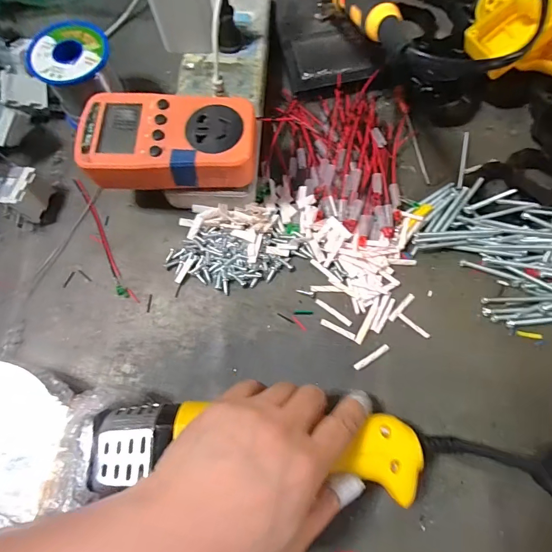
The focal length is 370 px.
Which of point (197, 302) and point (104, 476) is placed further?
point (197, 302)

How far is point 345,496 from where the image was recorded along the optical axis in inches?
8.35

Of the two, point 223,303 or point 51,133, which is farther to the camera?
point 51,133

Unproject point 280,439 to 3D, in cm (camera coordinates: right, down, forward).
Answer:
(0.2, 8.5, 18.8)

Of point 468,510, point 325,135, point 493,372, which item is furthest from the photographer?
point 325,135

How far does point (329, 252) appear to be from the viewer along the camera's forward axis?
0.30 m

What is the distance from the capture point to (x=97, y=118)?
0.27 meters

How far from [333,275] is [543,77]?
25.4 cm

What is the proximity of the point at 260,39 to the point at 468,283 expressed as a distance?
11.05 inches

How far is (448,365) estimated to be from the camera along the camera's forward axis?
273 millimetres

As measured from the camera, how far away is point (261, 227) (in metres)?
0.30

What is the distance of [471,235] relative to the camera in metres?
0.30

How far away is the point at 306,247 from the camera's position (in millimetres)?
300

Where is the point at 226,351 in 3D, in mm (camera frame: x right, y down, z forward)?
(-38, 58, 279)

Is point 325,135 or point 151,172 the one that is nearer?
point 151,172

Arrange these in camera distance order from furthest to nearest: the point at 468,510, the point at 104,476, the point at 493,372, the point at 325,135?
the point at 325,135
the point at 493,372
the point at 468,510
the point at 104,476

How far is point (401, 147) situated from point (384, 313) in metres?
0.16

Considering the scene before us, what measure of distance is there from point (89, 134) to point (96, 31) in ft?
0.35

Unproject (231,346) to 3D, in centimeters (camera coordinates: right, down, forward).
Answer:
(-3.4, 5.4, 28.0)

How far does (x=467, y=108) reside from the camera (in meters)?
0.34

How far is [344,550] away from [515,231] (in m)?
0.27

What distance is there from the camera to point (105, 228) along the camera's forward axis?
31.6cm

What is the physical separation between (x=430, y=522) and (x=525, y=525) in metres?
0.06
